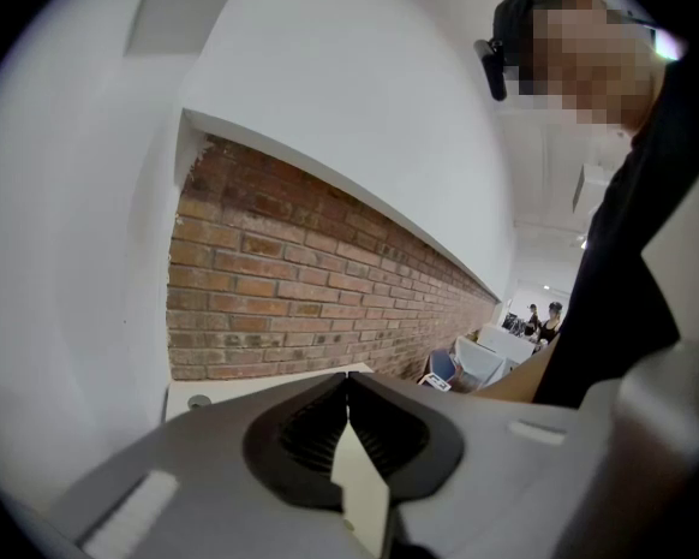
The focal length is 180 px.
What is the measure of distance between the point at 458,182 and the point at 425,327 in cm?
96.1

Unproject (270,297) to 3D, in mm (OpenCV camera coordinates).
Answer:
(-239, 54, 519)

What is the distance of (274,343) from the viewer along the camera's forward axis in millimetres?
558

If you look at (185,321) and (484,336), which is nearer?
(185,321)

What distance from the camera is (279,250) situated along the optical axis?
1.656 feet

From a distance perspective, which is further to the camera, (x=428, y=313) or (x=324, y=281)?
(x=428, y=313)

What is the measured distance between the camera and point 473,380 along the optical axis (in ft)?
5.46

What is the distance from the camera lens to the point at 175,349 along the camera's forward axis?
0.36m

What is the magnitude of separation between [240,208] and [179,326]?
1.187ft

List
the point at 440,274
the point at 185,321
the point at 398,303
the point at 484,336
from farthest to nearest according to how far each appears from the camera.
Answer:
the point at 484,336 > the point at 440,274 > the point at 398,303 > the point at 185,321

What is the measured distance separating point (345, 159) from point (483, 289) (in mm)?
2694

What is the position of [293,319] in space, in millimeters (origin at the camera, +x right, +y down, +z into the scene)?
(-189, 134, 585)

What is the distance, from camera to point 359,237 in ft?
2.23

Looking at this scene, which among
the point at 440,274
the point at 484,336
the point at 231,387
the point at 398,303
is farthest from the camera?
the point at 484,336

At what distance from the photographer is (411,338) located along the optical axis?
1.15 meters

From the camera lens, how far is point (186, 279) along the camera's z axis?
36.2cm

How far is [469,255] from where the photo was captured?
3.550 ft

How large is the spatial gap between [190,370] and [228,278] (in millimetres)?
319

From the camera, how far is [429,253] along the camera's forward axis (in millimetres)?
1025

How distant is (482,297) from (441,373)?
178.9 cm

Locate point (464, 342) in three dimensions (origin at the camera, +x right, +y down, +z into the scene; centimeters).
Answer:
(134.5, 71.3, 185.8)

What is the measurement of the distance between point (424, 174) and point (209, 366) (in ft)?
3.21

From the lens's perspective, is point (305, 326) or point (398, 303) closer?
point (305, 326)
